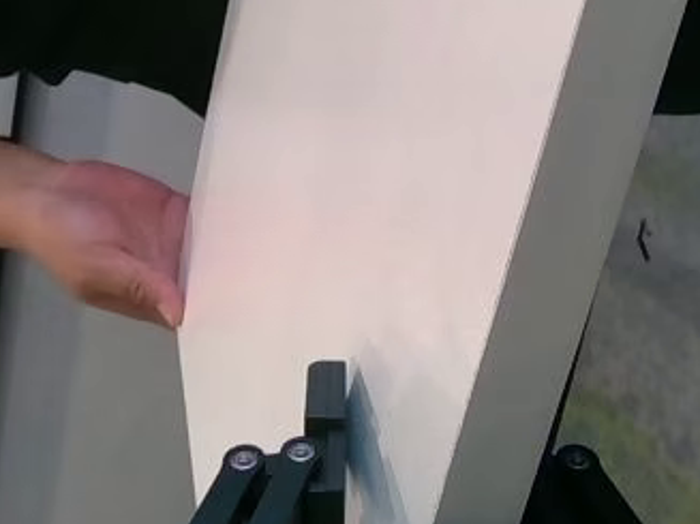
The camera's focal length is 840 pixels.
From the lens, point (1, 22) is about 52 cm away.
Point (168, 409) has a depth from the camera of 154 cm.
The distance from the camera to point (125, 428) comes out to 153 cm.
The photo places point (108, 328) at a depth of 146 cm.
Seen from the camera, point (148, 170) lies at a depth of 139 cm.
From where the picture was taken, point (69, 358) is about 146 cm away.
